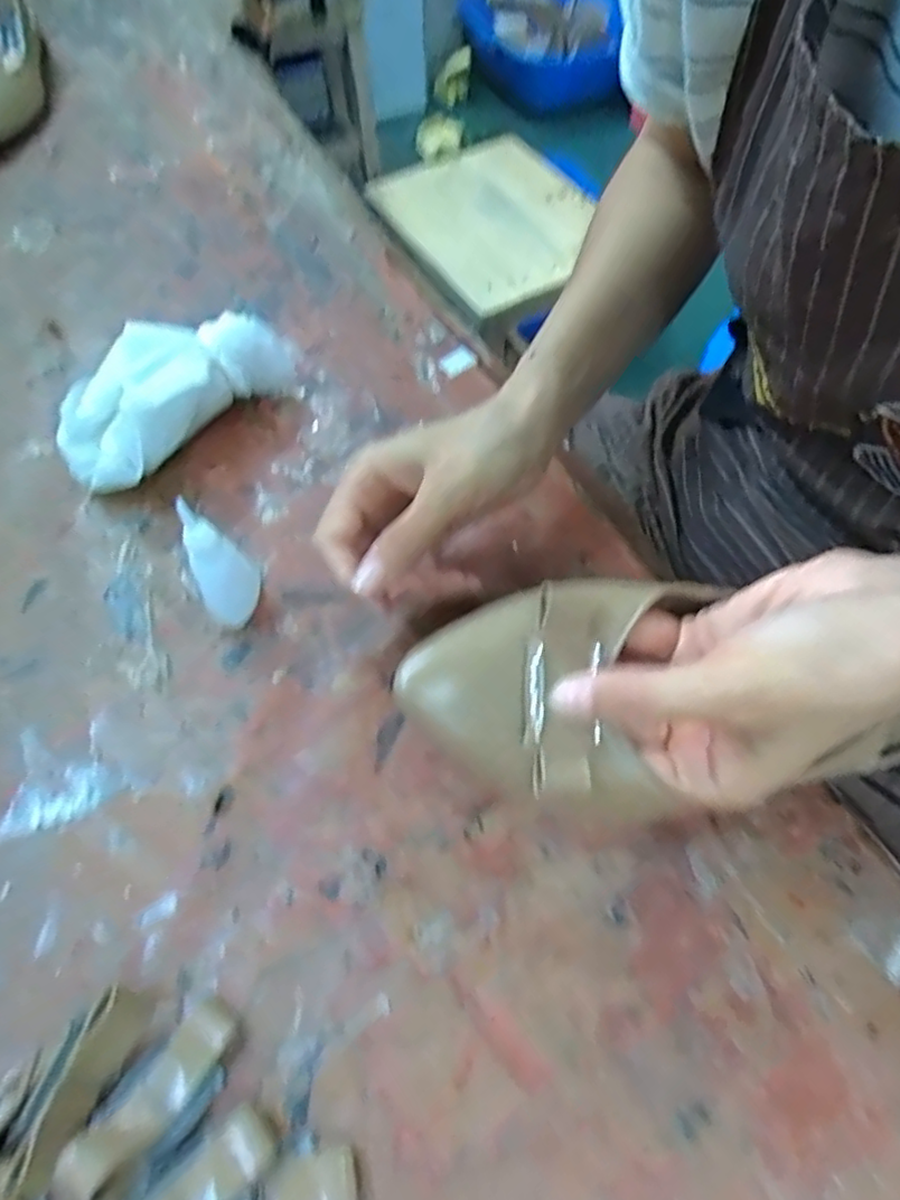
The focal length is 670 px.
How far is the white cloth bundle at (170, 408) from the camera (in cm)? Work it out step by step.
Opposite edges: (62, 457), (273, 328)
Physical size ≈ 14.9 cm
Size in the image = √((273 - 62)² + (457 - 328)²) = 247 px
Distance = focal length · physical size / size in the image = 670 · 14.9 / 247 = 40.4 cm
